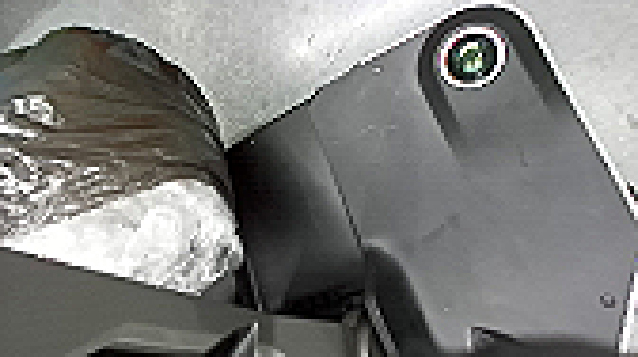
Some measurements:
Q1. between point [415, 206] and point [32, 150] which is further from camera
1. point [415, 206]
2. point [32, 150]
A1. 1

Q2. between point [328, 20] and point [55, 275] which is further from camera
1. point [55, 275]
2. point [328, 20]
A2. 2

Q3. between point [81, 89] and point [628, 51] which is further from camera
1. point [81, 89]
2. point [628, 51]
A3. 2

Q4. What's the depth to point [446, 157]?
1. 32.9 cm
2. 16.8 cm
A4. 1

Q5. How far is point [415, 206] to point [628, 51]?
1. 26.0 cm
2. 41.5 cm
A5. 2

